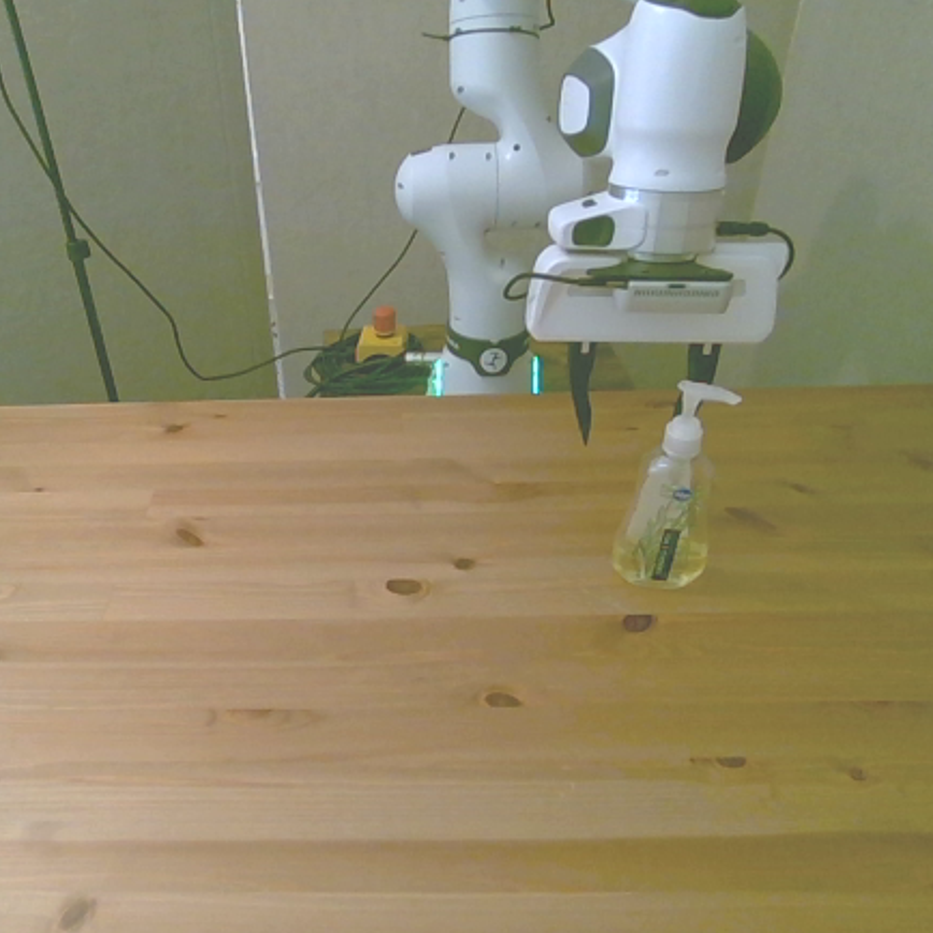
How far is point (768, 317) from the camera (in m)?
0.683
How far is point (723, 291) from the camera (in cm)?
67.9
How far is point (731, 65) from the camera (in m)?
0.587
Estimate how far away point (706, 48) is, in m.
0.579
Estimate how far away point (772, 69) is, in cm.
67.9
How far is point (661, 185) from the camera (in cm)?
62.2
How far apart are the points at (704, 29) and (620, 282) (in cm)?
18.5
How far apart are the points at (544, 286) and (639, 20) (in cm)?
19.6
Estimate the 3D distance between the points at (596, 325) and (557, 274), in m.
0.057
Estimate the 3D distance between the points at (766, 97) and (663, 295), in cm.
17.8
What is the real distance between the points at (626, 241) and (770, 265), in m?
0.121
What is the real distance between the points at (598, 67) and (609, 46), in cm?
2.3
